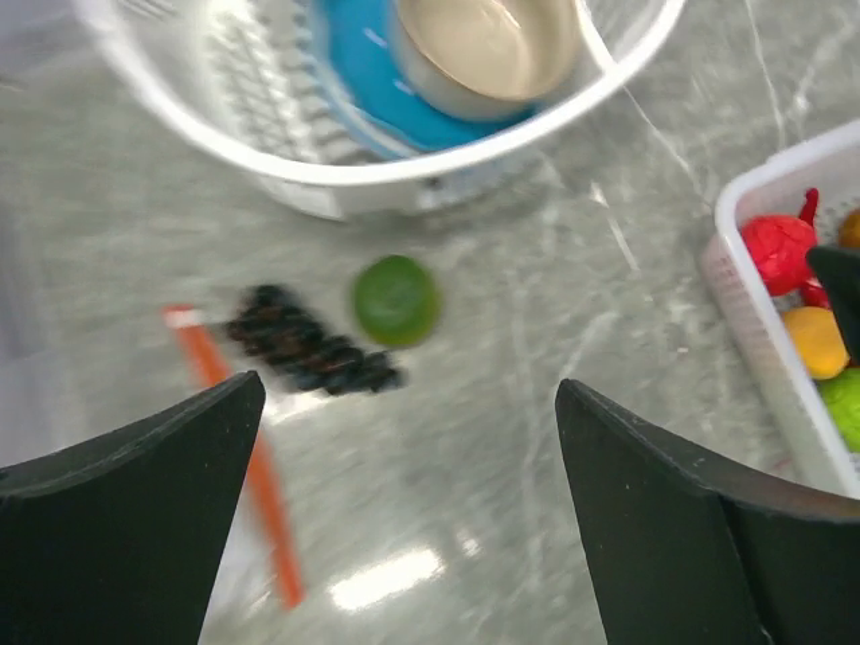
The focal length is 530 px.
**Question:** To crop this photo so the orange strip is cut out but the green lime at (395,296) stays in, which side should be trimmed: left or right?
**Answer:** Left.

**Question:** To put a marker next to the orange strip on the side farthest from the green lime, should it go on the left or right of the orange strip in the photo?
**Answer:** Left.

